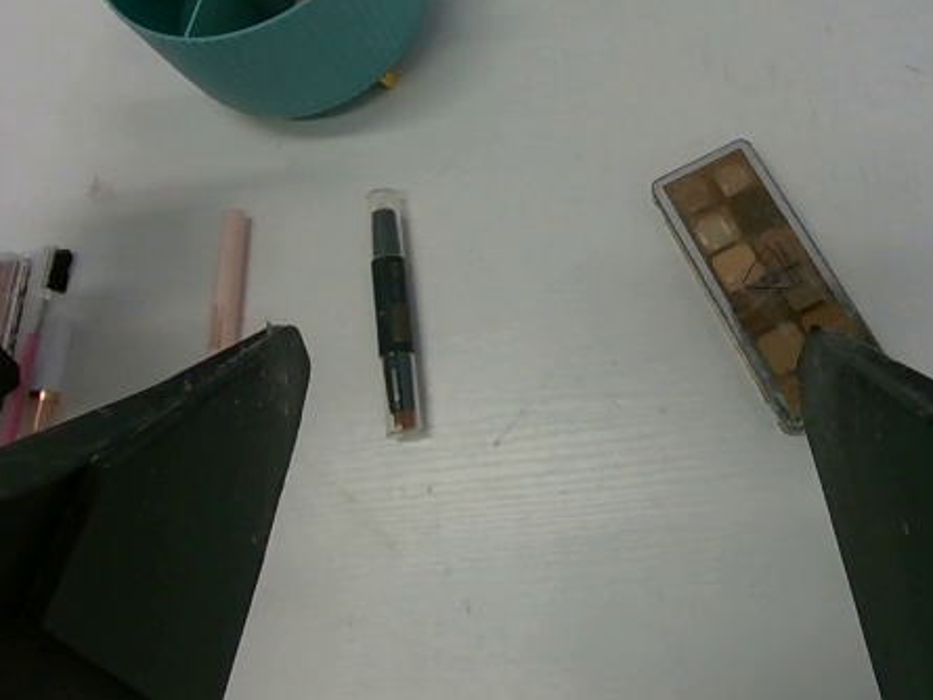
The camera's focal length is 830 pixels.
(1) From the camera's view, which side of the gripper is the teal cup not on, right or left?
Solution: right
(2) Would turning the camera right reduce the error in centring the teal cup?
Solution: no
